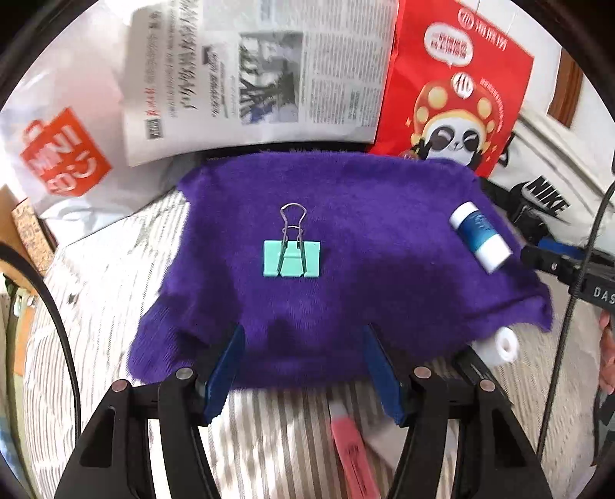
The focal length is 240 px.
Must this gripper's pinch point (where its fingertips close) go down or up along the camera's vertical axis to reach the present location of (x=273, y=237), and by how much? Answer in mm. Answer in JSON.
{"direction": "up", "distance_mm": 60}

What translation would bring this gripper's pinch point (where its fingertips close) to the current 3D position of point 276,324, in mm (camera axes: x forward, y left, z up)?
(26, 18, -5)

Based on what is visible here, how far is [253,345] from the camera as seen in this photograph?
0.146 m

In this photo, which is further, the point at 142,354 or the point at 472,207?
the point at 472,207

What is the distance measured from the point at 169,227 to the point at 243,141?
0.381 feet

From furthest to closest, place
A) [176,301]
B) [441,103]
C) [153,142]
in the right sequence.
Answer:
[441,103], [153,142], [176,301]

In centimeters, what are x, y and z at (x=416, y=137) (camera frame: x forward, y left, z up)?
(23.4, -13.7, 15.9)

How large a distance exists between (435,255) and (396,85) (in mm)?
190

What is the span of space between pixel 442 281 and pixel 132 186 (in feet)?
1.057

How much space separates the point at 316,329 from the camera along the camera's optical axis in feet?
0.512

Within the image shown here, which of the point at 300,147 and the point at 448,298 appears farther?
the point at 300,147

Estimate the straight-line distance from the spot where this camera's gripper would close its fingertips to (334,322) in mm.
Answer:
37

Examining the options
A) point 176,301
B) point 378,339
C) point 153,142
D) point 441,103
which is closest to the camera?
point 378,339

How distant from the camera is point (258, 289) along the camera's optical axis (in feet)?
0.562

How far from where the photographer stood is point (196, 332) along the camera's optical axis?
0.406 ft

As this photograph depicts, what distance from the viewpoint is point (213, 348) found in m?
0.087

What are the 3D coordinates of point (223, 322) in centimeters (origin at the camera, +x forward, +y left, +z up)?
(14.9, 5.4, -3.8)

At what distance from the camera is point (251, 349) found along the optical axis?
144mm

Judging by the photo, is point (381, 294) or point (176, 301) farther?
point (381, 294)

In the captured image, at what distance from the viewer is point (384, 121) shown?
0.225 meters

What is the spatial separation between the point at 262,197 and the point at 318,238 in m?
0.072

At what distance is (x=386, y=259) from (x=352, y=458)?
156 mm

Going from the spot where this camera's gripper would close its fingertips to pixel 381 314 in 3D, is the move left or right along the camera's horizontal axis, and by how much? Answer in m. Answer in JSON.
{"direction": "right", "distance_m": 0.057}

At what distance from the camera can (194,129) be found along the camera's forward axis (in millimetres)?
173

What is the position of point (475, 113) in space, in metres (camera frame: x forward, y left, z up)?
(0.197, -0.224, 0.199)

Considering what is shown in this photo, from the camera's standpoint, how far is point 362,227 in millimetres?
215

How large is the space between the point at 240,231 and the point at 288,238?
4.2 centimetres
